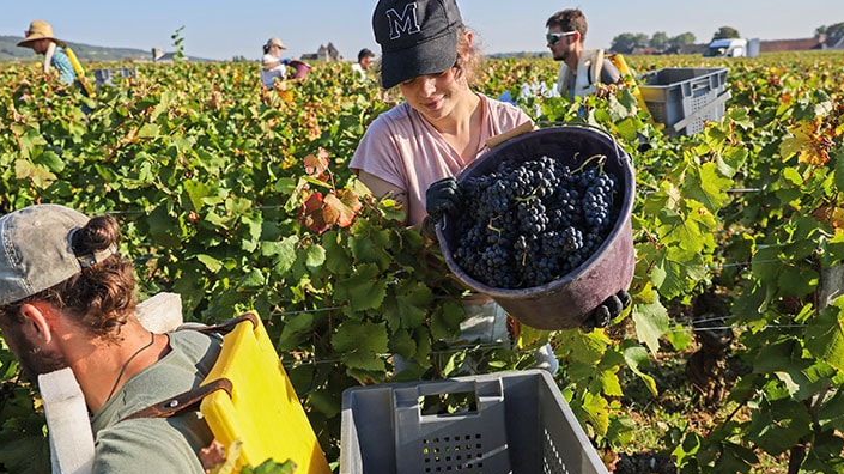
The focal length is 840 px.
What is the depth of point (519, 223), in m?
1.700
